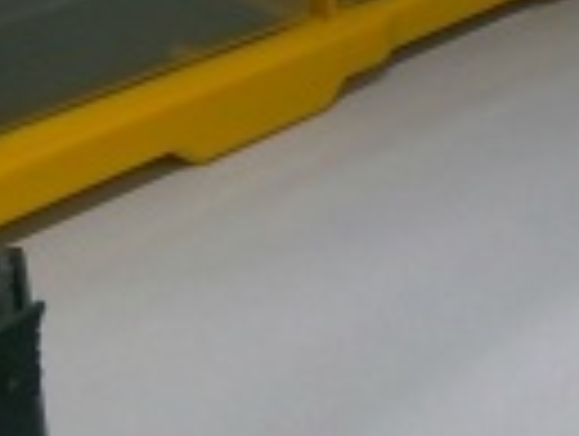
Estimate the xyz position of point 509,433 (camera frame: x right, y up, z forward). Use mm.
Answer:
(47, -46, 202)

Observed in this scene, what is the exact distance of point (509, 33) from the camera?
0.35 metres

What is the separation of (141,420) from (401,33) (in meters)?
0.17

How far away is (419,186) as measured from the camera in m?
0.28

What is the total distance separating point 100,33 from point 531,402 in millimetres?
149

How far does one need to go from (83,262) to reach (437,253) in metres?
0.09

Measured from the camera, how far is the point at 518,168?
0.28m

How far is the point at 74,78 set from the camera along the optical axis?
0.885 ft

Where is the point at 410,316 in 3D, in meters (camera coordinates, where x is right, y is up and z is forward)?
(0.030, -0.024, 0.234)

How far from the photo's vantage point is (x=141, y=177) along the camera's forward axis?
0.951ft

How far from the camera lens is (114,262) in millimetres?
259

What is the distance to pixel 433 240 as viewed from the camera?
258 mm

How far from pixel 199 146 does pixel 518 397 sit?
124 millimetres

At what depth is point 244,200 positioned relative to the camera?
0.28m

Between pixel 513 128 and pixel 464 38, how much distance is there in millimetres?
65

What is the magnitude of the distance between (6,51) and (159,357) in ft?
0.29

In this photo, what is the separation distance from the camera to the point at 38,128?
265mm

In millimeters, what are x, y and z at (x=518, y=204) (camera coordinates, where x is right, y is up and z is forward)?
(65, 4, 268)
